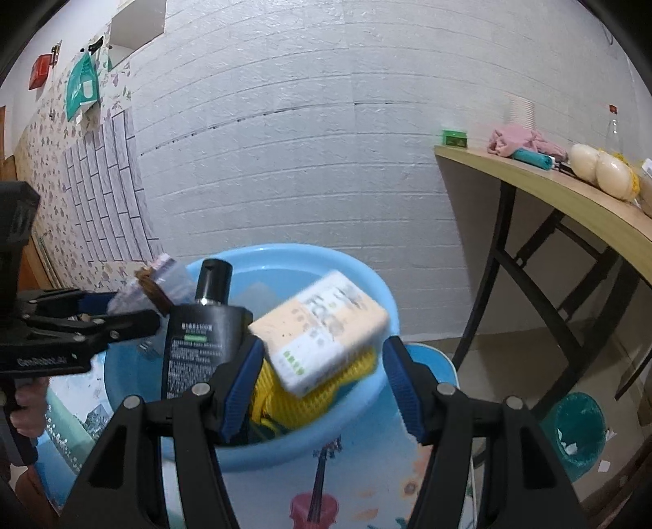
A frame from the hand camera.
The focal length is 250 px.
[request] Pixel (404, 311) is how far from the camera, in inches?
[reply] About 31.4in
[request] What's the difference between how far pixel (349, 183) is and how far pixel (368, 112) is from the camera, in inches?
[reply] About 4.1in
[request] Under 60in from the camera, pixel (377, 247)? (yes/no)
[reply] Yes
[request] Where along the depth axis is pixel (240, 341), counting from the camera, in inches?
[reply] About 5.3in
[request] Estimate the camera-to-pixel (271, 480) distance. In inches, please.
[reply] About 5.8in
